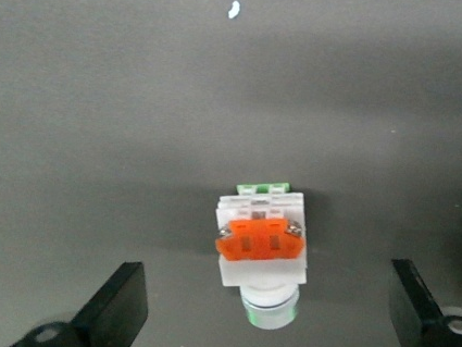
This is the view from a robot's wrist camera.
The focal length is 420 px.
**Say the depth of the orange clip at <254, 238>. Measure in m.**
0.179

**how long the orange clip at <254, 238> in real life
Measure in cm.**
3.6

